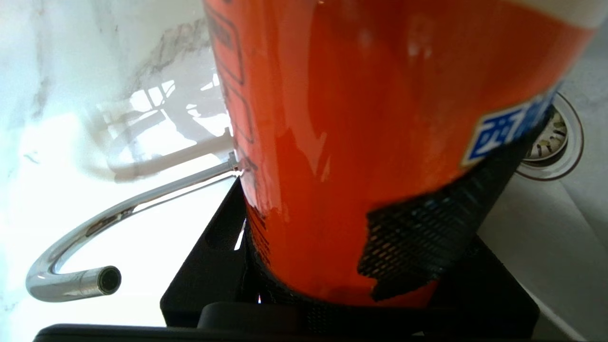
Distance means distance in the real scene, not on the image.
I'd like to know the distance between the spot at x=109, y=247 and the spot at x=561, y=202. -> 619 mm
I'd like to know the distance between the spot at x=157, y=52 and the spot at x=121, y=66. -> 48 mm
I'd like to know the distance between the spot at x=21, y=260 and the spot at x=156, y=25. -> 398 mm
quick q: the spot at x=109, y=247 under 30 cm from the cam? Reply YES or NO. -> NO
